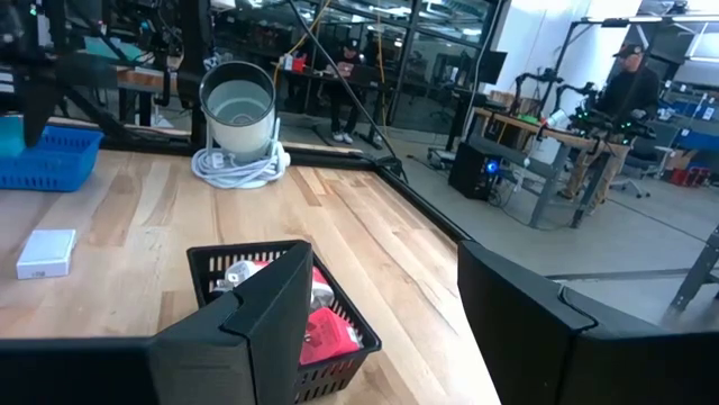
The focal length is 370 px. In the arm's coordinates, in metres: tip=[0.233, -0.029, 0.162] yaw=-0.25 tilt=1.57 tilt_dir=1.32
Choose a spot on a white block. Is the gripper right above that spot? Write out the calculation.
White block: pixel (43, 262)
Spot straight below the gripper: below the picture
Error right in the picture ≈ -0.268 m
Error up in the picture ≈ 0.186 m
Picture right, in the arm's axes = (cos(yaw), sin(yaw)) = (cos(-0.25), sin(-0.25)) = (0.969, -0.247)
Picture up, in the arm's axes = (-sin(yaw), cos(yaw)) = (0.247, 0.969)
Move = error right · picture right + error up · picture up = -0.268 · (0.969, -0.247) + 0.186 · (0.247, 0.969) = (-0.214, 0.246) m
Target = tip + move = (0.233, -0.029) + (-0.214, 0.246) = (0.019, 0.217) m
Distance to move = √((-0.214)² + 0.246²) = 0.326 m
Lined up (within 0.02 m)? 0.326 ≥ 0.02, so no
